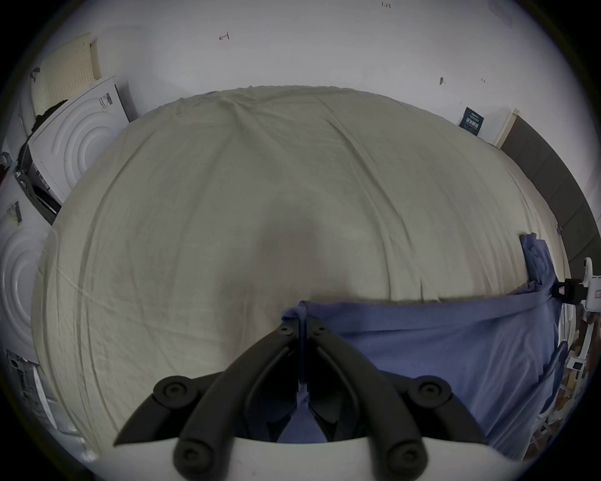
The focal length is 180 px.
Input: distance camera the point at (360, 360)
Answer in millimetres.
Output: Approximately 62 mm.
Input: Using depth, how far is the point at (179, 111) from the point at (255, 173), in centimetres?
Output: approx 51.4 cm
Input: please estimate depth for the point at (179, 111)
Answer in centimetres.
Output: The point at (179, 111) sits about 38.2 cm away.
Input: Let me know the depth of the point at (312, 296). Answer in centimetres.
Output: About 13.1 cm from the camera.
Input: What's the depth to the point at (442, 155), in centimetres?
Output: It's about 26.8 cm away.
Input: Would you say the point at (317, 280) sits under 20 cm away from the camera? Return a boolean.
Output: True
